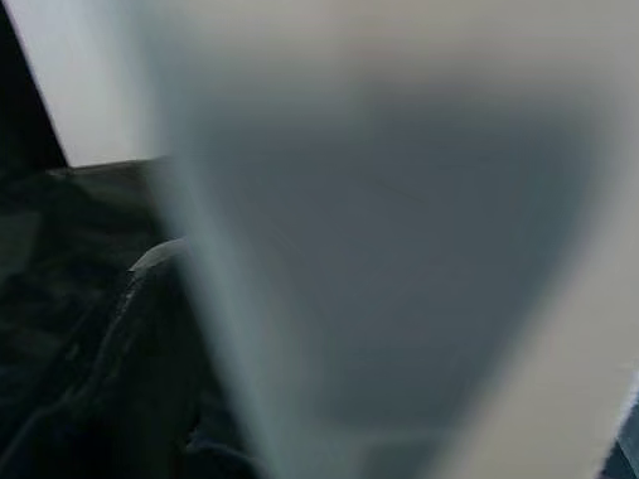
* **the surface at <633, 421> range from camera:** 7.0 centimetres
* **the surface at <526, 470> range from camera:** 7.0 centimetres
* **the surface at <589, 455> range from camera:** 7.1 centimetres
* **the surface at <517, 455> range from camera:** 6.9 centimetres
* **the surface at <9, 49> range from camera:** 47.1 centimetres
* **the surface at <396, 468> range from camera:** 7.1 centimetres
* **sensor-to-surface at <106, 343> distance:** 6.6 centimetres
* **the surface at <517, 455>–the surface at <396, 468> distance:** 1.7 centimetres
